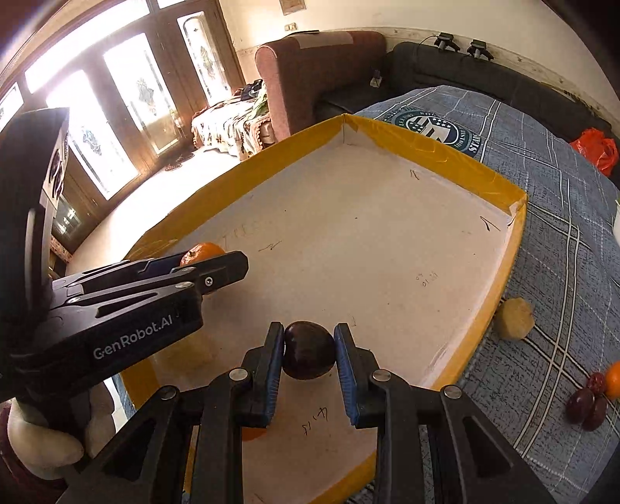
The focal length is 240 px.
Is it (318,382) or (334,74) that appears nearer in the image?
(318,382)

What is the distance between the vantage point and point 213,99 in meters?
2.33

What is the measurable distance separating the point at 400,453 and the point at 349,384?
3.7cm

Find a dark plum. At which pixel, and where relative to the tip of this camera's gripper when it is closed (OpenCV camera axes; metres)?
(308, 355), offset (0.000, 0.005, -0.022)

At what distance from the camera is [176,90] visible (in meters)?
1.92

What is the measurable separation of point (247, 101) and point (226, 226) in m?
2.28

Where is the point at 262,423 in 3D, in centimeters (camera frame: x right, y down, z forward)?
(-1.4, 5.0, 6.4)

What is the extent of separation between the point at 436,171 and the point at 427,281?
0.439ft

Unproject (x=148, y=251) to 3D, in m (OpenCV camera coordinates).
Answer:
(-0.144, -0.015, 0.182)

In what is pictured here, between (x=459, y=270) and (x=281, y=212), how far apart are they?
0.16 meters

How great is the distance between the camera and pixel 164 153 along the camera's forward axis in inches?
91.28

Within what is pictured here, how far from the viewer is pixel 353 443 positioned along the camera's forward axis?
10.5 centimetres

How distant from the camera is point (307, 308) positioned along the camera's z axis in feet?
0.52

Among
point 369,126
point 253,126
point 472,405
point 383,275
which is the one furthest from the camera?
point 253,126

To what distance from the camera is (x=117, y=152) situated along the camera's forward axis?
1.84 meters

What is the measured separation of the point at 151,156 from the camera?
2.21 metres

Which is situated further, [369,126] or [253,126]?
[253,126]

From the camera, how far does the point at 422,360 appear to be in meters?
0.13
